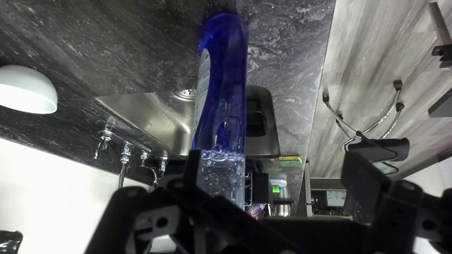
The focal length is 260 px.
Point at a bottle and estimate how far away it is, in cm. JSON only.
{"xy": [220, 103], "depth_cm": 26.8}
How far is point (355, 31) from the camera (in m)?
1.502
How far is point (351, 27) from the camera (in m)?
1.474
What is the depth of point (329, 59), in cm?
176.1
